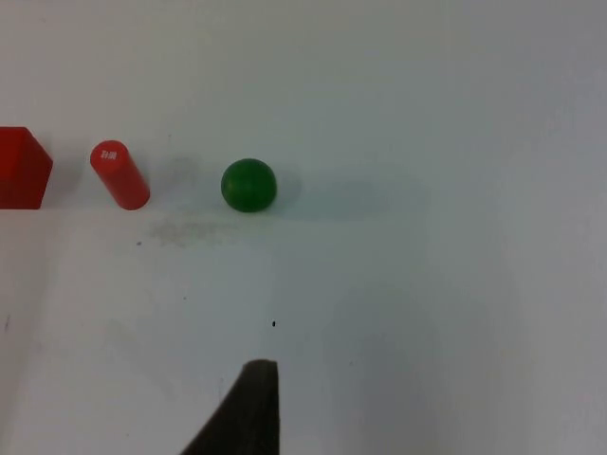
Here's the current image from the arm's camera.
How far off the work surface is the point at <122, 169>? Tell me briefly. Its height is 5.5 cm.
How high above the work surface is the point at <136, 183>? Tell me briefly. Its height is 3.0 cm.
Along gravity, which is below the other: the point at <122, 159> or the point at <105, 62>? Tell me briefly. It's the point at <105, 62>.
